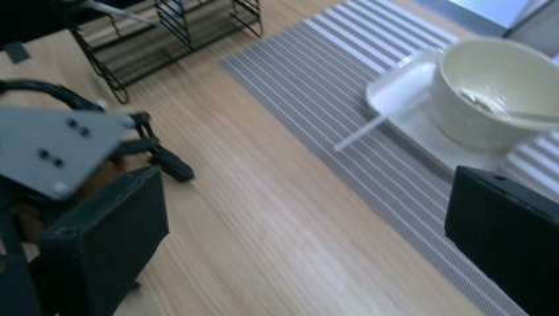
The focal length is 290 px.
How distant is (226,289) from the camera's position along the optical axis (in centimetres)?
22.3

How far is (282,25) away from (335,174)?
0.256m

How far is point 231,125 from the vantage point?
312mm

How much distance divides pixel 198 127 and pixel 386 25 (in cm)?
31.6

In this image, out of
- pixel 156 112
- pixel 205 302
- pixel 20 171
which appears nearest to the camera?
pixel 20 171

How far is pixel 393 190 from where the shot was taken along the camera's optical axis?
271mm

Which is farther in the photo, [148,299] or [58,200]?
[148,299]

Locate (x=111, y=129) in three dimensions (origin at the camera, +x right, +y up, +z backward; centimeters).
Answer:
(-12.0, 2.0, -20.3)

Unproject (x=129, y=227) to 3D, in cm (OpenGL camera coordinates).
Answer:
(-3.5, -1.6, -6.7)

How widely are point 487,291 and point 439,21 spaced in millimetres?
382

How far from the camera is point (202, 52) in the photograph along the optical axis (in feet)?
1.252

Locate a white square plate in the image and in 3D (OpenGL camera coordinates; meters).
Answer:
(401,92), at (0.146, 0.077, -0.340)

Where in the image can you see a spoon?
(489,107)

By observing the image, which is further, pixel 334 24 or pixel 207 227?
pixel 334 24

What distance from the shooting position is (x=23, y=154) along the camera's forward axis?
0.546ft

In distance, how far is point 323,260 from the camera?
23.6cm

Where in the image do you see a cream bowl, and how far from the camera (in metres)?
(501, 86), 0.305 metres

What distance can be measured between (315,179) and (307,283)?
94 millimetres

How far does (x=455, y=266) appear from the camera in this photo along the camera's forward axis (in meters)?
0.234

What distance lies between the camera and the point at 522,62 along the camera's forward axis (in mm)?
290

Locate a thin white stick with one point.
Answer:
(369, 128)
